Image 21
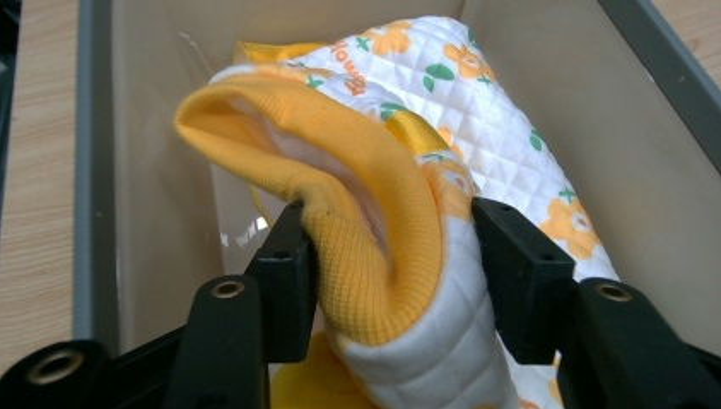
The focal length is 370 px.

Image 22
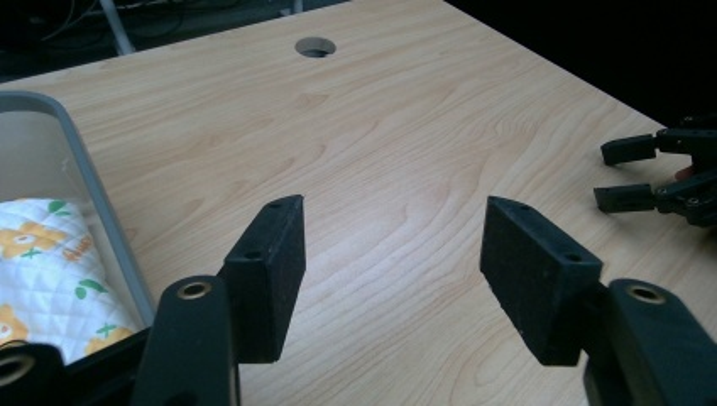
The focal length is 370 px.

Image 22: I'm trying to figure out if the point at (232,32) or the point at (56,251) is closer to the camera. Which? The point at (56,251)
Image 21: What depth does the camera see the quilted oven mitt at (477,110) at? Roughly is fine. 17 cm
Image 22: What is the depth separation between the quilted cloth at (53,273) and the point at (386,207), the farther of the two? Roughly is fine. 11 cm
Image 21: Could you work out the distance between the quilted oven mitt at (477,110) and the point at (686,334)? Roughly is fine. 12 cm
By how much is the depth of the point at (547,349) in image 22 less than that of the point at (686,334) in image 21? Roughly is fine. 7 cm
